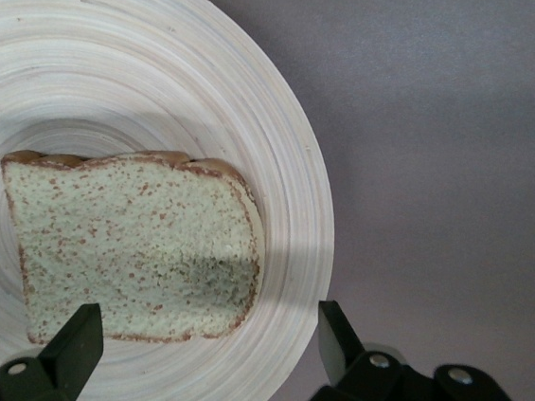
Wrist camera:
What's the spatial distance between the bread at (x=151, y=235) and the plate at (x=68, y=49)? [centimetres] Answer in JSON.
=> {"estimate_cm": 10.7}
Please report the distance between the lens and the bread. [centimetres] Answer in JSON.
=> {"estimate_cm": 20.7}
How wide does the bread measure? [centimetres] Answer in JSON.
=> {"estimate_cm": 14.1}
